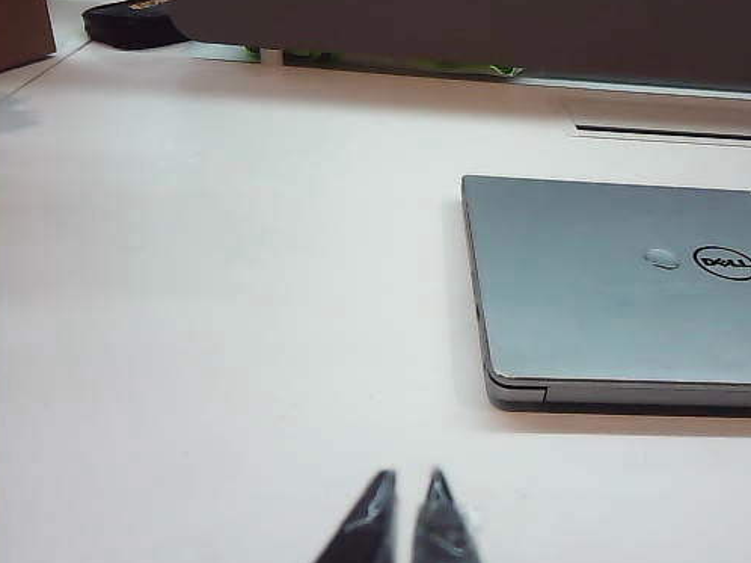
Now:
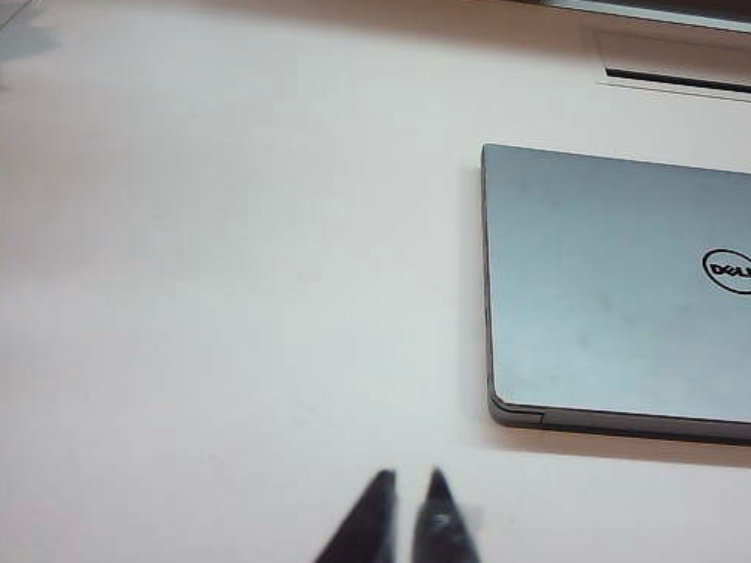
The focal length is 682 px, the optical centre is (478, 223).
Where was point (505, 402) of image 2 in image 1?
[506, 377]
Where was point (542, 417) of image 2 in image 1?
[544, 392]
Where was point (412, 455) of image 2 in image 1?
[408, 444]
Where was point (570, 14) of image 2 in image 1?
[535, 88]
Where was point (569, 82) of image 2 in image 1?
[541, 135]
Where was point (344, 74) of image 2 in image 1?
[322, 136]
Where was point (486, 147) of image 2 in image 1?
[466, 178]
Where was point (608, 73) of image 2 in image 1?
[578, 128]
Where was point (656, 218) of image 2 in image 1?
[640, 225]
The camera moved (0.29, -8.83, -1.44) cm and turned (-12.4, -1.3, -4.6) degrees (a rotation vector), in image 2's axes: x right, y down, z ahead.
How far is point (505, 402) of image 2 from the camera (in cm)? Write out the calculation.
Match in image 1: (506, 377)
Lens distortion: small
Without the rotation = (506, 377) rotated by (12.4, 1.3, 4.6) degrees = (514, 229)
Shift in y = 229 - 402 = -173 px
Pixels from centre = 229 - 223 = 6 px
Depth = (focal length · move down - pixels from centre · move ahead) / shift = (682 · (-8.83) - 6 · (-1.44)) / (-173) = (-6022.06 - (-8.64)) / (-173) = -6013.42 / (-173) = 34.8 cm
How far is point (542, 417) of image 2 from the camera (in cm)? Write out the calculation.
Match in image 1: (544, 392)
Lens distortion: small
Without the rotation = (544, 392) rotated by (12.4, 1.3, 4.6) degrees = (550, 247)
Shift in y = 247 - 417 = -170 px
Pixels from centre = 247 - 223 = 24 px
Depth = (focal length · move down - pixels from centre · move ahead) / shift = (682 · (-8.83) - 24 · (-1.44)) / (-170) = (-6022.06 - (-34.56)) / (-170) = -5987.5 / (-170) = 35.2 cm
